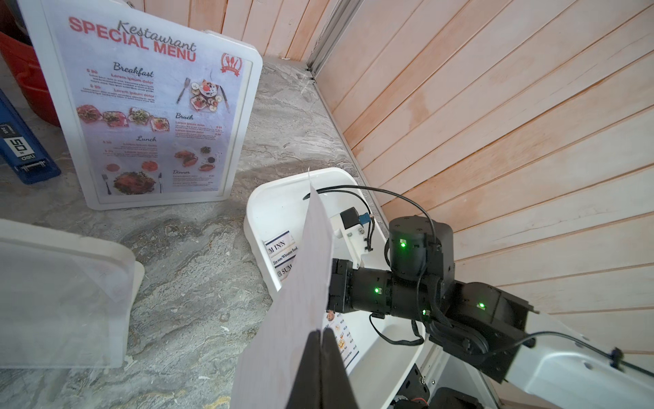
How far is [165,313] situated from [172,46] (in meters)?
0.276

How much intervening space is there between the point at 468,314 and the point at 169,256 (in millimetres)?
369

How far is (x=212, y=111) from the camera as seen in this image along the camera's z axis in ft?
0.831

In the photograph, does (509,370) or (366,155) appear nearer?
(509,370)

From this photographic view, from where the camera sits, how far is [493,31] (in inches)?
16.46

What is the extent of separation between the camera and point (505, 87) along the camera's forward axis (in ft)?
1.401

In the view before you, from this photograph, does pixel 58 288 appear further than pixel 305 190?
No

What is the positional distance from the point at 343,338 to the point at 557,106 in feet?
1.721

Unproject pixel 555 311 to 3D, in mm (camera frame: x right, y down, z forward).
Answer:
(483, 195, 470)

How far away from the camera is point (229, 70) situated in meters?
0.230

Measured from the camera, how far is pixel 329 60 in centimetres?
65.1

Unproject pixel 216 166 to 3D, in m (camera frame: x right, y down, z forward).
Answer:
(-0.143, -0.054, 0.313)

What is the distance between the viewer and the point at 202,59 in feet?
0.701

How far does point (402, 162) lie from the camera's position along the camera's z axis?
1.951 feet

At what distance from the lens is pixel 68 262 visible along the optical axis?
112mm

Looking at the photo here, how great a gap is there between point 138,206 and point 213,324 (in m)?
0.178

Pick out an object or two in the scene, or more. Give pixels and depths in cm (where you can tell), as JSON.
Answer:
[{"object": "DIM SUM INN menu", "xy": [281, 252], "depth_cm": 39.8}, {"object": "blue stapler", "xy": [21, 148]}]

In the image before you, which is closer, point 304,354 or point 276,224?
point 304,354
